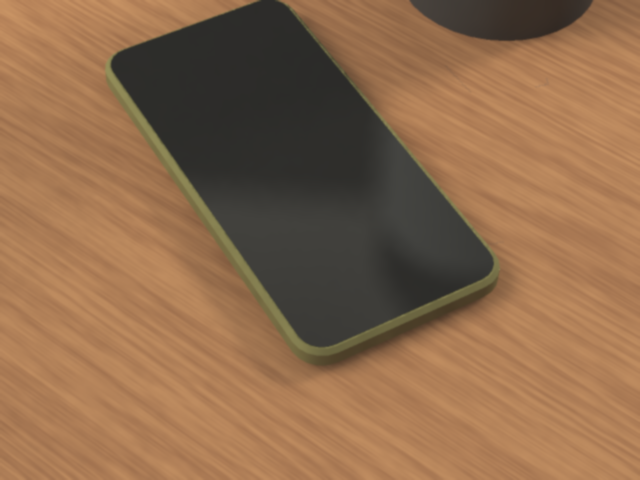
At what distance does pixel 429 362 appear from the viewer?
53.2cm

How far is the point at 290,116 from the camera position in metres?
0.589

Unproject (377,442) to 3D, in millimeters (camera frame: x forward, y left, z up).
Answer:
(512, -17, -60)

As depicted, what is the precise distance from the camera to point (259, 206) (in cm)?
56.2

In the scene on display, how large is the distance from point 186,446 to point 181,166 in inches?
4.18

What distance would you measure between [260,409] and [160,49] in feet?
0.505

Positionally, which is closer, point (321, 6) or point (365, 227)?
point (365, 227)

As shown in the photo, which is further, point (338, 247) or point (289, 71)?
point (289, 71)

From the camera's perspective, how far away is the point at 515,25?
0.622 metres

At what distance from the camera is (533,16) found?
62.0 centimetres

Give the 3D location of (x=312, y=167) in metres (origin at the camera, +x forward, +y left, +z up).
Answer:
(0.573, 0.002, 0.024)

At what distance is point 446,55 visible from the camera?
622 mm

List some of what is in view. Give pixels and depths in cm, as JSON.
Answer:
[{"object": "phone", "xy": [301, 181], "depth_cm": 56.9}]

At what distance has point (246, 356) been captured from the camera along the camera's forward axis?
53.2 centimetres

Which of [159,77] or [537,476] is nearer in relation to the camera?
[537,476]

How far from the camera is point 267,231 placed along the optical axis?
0.555 metres

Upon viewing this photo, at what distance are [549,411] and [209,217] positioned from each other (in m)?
0.127

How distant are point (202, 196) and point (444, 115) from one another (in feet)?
0.311
